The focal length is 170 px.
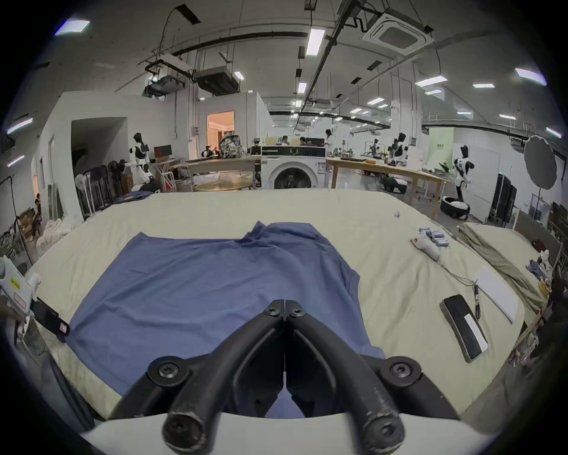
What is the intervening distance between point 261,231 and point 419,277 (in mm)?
431

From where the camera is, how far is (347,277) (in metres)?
0.33

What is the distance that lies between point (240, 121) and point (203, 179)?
4.75 meters

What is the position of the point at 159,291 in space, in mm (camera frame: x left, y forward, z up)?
(273, 285, -141)

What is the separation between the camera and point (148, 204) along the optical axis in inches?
30.97

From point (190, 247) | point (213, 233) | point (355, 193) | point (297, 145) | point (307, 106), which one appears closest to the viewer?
point (190, 247)

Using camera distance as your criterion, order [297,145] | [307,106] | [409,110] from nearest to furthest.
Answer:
[297,145], [409,110], [307,106]

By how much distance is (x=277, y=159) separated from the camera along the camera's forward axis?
1.42 m

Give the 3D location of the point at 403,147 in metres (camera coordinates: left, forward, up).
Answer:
(-2.893, 3.116, 1.929)

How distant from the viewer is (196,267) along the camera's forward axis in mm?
369

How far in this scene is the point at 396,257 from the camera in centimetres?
40.0

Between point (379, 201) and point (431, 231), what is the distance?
37.8 centimetres

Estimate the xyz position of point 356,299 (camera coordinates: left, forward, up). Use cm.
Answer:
(-14.0, 28.6, -13.9)

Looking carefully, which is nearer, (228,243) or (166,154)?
(228,243)

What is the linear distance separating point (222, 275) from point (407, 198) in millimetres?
4418

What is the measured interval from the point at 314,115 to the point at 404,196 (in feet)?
18.39

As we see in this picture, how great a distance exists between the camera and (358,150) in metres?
6.70

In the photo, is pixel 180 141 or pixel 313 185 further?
pixel 180 141

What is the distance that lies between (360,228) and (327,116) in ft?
26.37

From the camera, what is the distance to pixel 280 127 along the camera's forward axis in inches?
282.50

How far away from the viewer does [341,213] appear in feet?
2.23

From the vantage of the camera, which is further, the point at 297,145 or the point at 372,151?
the point at 372,151

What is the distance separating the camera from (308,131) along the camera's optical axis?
6.95m
